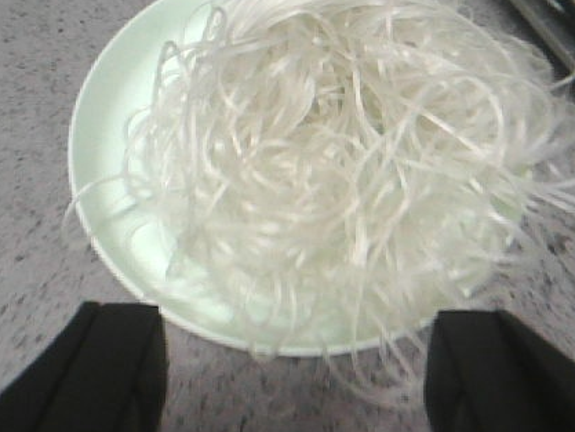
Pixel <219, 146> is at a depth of 23.7 centimetres.
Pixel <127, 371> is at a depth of 9.4 centimetres.
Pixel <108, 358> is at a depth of 9.7 centimetres.
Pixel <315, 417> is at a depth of 24.0 centimetres.
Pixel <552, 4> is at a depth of 29.0 centimetres.
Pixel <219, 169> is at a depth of 23.8 centimetres.
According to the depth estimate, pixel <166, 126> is 24.9 centimetres from the camera.
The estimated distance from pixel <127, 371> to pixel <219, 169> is 14.9 centimetres.
